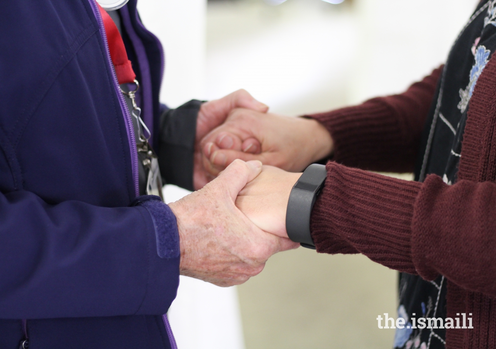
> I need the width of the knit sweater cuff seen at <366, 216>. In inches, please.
3 inches
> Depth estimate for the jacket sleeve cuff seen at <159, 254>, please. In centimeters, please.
48 centimeters
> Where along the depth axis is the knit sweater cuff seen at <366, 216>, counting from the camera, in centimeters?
50 centimeters
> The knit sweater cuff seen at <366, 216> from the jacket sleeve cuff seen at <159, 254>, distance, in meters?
0.17 meters
